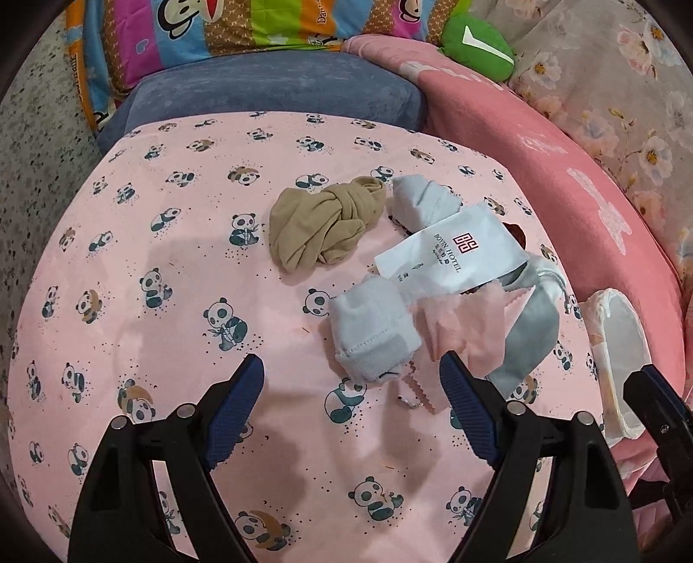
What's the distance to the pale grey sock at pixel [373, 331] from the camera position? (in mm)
137 millimetres
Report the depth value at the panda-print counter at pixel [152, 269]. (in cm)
16.9 centimetres
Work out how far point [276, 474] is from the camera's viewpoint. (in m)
0.125 metres
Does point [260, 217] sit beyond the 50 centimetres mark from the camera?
no
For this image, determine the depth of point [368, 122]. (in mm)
344 millimetres
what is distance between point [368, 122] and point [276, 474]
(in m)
0.420 metres
